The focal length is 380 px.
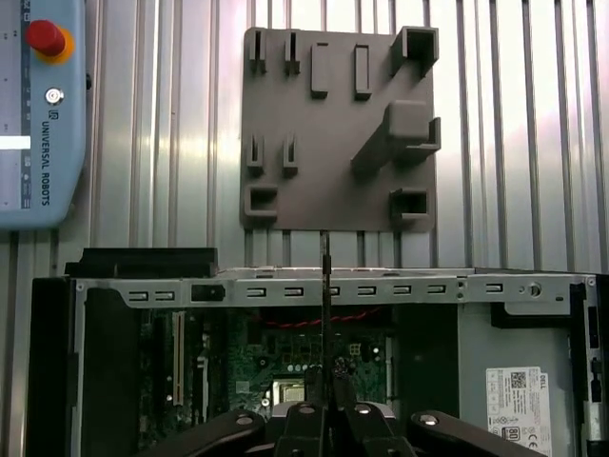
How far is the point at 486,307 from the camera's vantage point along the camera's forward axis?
0.246 metres

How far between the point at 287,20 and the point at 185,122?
161 mm

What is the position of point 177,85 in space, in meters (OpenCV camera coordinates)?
(-0.134, -0.158, 0.400)

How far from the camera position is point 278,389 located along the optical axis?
367 mm

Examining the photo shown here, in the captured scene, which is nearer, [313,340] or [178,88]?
[313,340]

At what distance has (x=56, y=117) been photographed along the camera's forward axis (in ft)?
1.143

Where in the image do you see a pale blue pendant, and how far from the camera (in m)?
[44,142], 0.347 m

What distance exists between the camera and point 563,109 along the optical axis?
0.428 metres

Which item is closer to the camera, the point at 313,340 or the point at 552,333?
the point at 552,333

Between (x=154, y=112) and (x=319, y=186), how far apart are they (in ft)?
0.625

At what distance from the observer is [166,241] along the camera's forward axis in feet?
1.273

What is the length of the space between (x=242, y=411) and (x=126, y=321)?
0.827 ft

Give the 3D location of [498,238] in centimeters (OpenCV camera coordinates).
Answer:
(21.4, 0.5, 41.2)

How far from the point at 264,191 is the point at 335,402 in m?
0.261

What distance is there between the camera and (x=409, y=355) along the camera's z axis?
1.113ft

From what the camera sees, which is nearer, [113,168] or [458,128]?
[113,168]

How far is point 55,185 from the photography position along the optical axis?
0.345 meters

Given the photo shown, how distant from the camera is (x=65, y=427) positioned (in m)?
0.211
